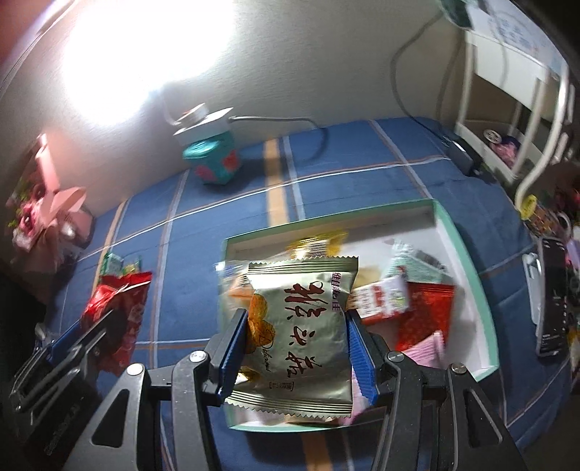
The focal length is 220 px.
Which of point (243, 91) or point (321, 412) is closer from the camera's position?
point (321, 412)

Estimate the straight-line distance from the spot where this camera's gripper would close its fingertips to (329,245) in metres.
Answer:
0.116

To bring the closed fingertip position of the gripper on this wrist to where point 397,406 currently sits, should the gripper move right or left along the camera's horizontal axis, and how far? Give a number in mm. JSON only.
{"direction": "right", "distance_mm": 30}

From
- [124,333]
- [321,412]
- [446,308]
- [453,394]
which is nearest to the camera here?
[453,394]

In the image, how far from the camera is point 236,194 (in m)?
0.368

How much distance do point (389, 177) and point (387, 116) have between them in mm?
223

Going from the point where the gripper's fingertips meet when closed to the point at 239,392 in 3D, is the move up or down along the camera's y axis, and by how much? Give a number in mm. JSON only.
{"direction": "down", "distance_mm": 34}

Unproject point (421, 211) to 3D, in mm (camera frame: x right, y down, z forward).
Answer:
(175, -60, 265)

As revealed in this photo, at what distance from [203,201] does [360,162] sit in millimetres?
290

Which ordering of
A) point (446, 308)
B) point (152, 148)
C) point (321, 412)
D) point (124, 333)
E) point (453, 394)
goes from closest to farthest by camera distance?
point (453, 394)
point (321, 412)
point (124, 333)
point (446, 308)
point (152, 148)

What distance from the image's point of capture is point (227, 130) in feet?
1.059

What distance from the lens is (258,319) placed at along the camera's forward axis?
0.105 metres

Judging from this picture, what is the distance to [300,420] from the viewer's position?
0.172 m

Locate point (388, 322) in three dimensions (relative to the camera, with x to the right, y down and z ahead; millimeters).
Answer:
(100, 72, 214)

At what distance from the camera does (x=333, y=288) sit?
0.111 m

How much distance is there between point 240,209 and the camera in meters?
0.346

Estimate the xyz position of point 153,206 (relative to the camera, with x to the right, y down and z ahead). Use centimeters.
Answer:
(-31.1, -10.7, 41.5)

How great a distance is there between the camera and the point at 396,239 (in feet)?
0.875

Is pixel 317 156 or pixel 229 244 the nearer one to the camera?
pixel 229 244

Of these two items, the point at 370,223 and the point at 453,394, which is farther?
the point at 370,223

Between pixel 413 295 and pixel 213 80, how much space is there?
0.466 meters

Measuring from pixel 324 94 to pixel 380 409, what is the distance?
508mm

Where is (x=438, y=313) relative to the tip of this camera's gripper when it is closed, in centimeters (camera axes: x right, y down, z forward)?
(14.5, 2.3, 5.6)

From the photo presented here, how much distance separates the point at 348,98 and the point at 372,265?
1.180ft

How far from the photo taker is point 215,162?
0.346 meters

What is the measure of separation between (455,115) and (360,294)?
572 millimetres

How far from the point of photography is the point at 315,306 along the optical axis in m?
0.106
